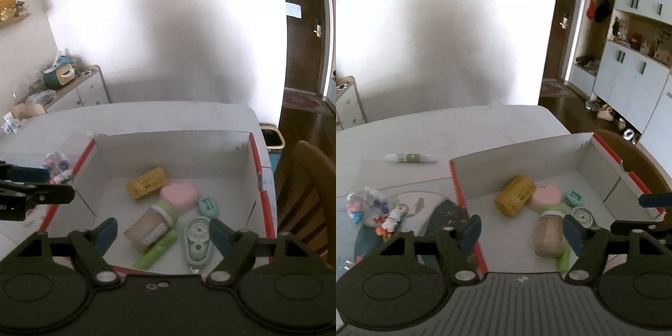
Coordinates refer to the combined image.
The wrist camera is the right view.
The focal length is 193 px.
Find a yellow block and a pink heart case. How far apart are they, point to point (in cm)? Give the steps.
Yellow block: pixel (514, 199), depth ≈ 31.5 cm
Pink heart case: pixel (546, 196), depth ≈ 34.5 cm
Gap across the image ≈ 5.7 cm
Depth gap = 34.5 - 31.5 = 3.0 cm
Total distance = sqrt(gap across the image^2 + depth gap^2) = sqrt(5.7^2 + 3.0^2) = 6.4 cm
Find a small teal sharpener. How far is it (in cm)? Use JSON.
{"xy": [573, 198], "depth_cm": 35.2}
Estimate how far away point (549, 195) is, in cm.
34.8
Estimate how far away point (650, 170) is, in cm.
45.1
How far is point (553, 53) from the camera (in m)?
2.580
